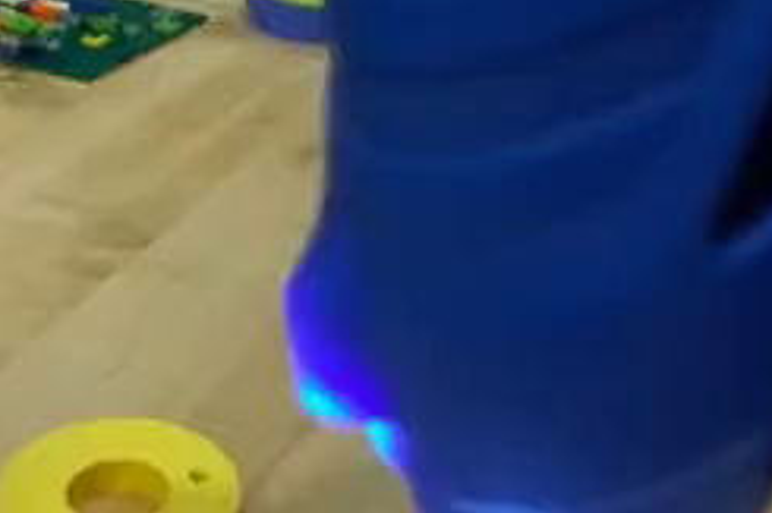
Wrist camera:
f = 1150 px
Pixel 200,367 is 0 cm above the work surface.
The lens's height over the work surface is 29 cm.
